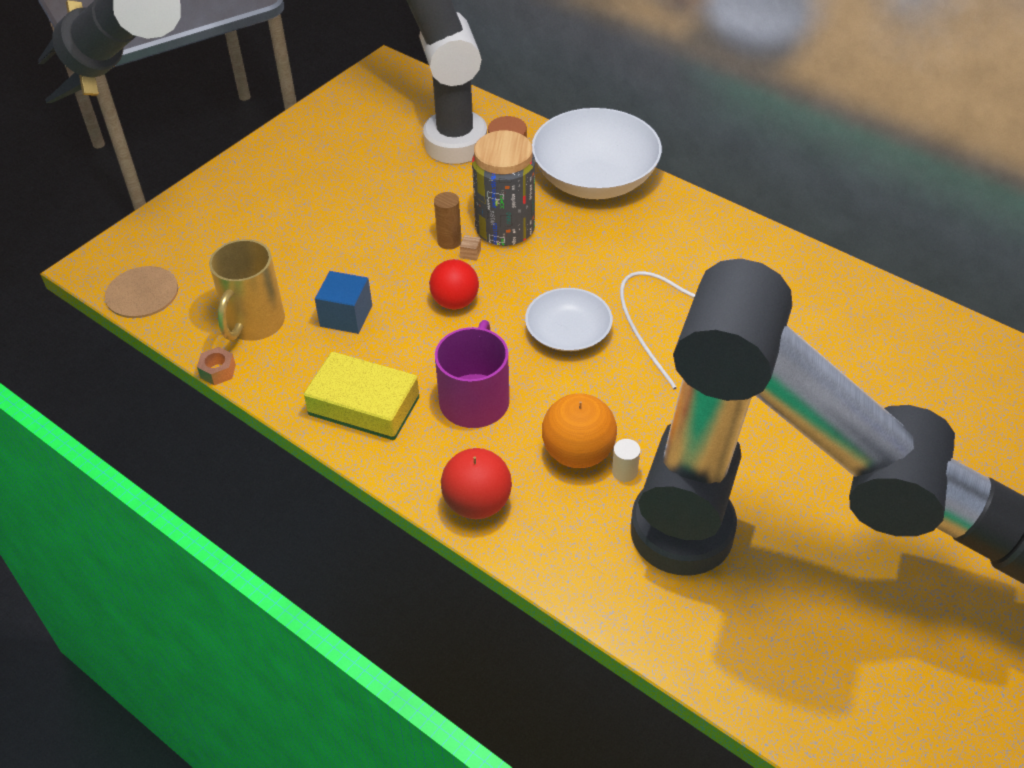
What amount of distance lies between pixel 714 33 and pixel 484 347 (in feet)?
2.029

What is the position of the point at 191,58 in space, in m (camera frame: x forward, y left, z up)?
(3.096, 0.850, 0.863)

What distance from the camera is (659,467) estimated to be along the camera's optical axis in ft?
3.750

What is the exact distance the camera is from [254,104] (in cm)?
295.5

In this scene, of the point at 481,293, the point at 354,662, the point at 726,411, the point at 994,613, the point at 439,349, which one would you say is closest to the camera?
the point at 354,662

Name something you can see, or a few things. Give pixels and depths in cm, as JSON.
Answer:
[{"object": "block", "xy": [470, 248], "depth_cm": 151.2}]

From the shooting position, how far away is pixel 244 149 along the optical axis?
169.1 centimetres

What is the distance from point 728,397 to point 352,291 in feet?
1.906

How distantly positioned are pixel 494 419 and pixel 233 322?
0.348 meters

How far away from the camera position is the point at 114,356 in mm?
2385

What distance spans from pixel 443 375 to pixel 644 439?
0.240 m

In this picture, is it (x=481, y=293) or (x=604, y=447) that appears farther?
(x=481, y=293)

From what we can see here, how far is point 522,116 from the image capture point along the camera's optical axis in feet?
5.688

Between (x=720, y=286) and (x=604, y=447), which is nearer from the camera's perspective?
(x=720, y=286)

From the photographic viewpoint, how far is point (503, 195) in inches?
58.02

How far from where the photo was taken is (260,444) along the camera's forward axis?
7.306 feet

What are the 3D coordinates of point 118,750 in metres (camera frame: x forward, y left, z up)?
(1.826, 0.616, -0.574)

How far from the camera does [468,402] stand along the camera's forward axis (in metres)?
1.307
